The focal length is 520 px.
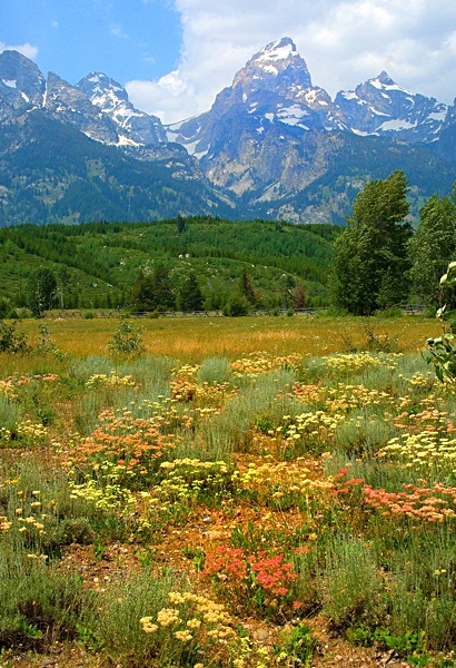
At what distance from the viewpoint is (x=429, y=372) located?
39.8 feet

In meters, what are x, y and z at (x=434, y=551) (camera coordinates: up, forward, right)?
(-1.97, 4.77, 1.87)

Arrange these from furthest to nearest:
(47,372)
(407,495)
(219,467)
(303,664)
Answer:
1. (47,372)
2. (219,467)
3. (407,495)
4. (303,664)

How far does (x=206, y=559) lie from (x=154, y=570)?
0.52m

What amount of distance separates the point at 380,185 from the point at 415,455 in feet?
146

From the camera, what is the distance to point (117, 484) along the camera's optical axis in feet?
22.0

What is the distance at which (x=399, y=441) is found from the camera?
8165mm

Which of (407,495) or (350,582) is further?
(407,495)

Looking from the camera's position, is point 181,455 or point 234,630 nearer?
point 234,630

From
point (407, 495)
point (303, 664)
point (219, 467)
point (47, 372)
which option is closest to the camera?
point (303, 664)

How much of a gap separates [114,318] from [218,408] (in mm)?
64474

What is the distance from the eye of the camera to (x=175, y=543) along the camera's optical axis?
5651 millimetres

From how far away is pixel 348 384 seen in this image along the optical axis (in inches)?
483

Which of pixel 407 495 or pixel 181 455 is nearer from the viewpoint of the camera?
pixel 407 495

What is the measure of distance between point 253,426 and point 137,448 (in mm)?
2817

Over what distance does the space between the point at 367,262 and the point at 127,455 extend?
133 feet

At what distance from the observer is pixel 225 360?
1599 cm

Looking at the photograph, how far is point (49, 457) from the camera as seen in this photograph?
8.14 m

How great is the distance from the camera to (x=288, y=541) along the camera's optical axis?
5.40 m

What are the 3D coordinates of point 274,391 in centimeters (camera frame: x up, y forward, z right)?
(-124, 1123, 99)

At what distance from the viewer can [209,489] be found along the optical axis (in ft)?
22.9

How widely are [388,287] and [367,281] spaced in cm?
189

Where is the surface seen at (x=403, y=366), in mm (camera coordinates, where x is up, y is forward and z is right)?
(-895, 14222, 4774)
